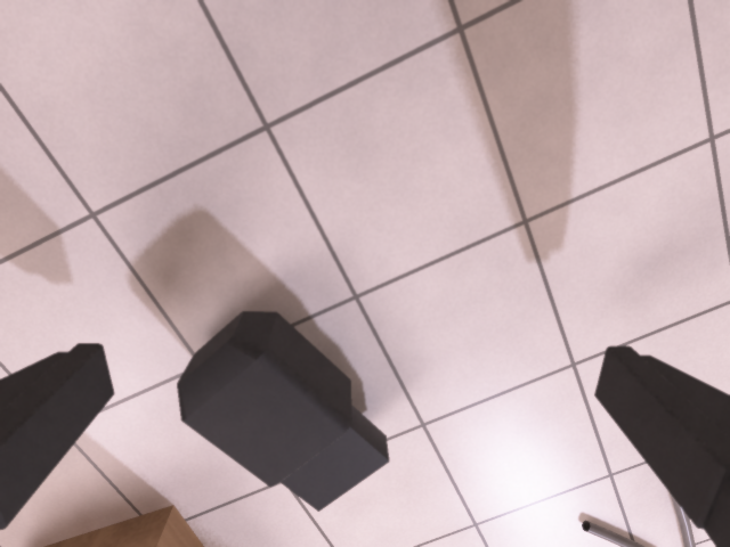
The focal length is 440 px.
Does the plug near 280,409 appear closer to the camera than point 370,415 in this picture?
yes
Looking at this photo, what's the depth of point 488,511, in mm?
The depth is 136 mm.
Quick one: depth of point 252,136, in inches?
Estimated at 3.6 in.
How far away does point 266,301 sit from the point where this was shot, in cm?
Around 10.7 cm.
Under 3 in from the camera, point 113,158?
no
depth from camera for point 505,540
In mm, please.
Its depth is about 141 mm.
